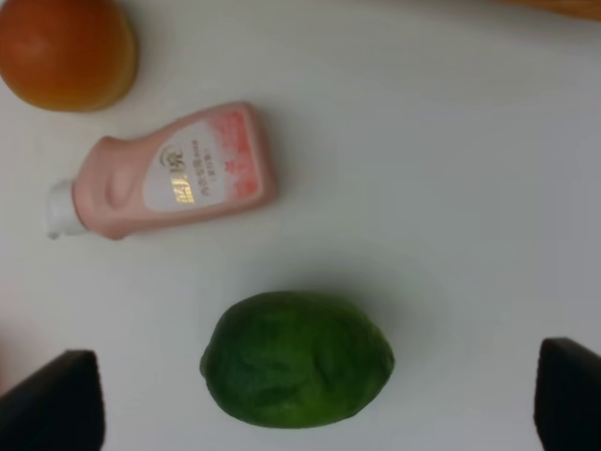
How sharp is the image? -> Slightly soft and blurry.
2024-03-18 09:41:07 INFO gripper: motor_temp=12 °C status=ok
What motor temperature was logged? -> The logged motor temperature was 12 °C.
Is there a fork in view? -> No, there is no fork in view.
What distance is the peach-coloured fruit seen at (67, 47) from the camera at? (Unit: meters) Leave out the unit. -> 0.268
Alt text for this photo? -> A pink bottle, a dark green fruit-like object and a round orange-red object lie on a pale surface.
